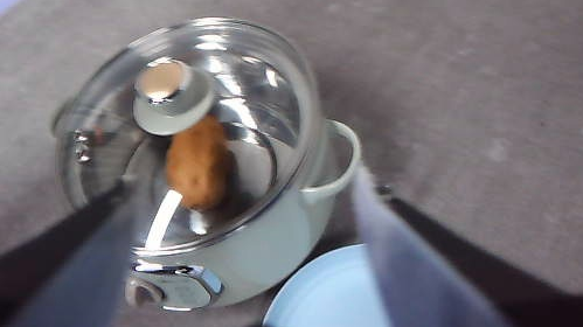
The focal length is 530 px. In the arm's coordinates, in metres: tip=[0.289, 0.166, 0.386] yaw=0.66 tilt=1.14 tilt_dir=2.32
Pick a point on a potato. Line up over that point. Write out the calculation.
Potato: at (200, 161)
Spot straight below the gripper: below the image
Error right in the image: about -0.093 m
Error up in the image: about 0.206 m
Image right, in the arm's axes = (cos(yaw), sin(yaw)) = (cos(0.66), sin(0.66)) = (0.790, 0.613)
Image up, in the arm's axes = (-sin(yaw), cos(yaw)) = (-0.613, 0.790)
Move = error right * image right + error up * image up = -0.093 * (0.790, 0.613) + 0.206 * (-0.613, 0.790) = (-0.200, 0.106) m
Target = tip + move = (0.289, 0.166) + (-0.200, 0.106) = (0.089, 0.272) m
Distance to move = sqrt((-0.200)^2 + 0.106^2) = 0.226 m
Lined up before moving (within 0.02 m)? 0.226 >= 0.02, so no
